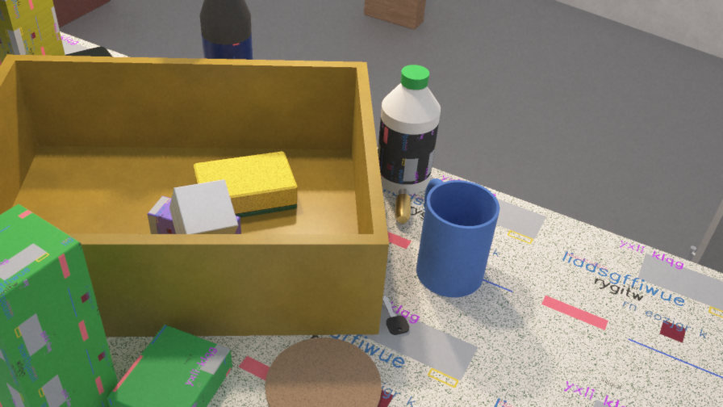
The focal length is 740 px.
Checking the bottle at pixel (408, 132) against the mug at pixel (455, 245), the farther from the camera turns out to be the bottle.
Out of point (122, 250) and the key at pixel (395, 320), closest to the camera is point (122, 250).
The straight-line distance between the bottle at pixel (408, 132) and the mug at pixel (455, 245) is 16.2 cm.
As far as I can tell, the sponge at pixel (253, 182) is 80.6 cm from the camera.
Point (704, 373) has a depth from the camera of 69.1 cm.
The extra depth of point (650, 126) over point (507, 362) is 177.7 cm.
The image puts point (18, 136) at a depth of 81.9 cm.
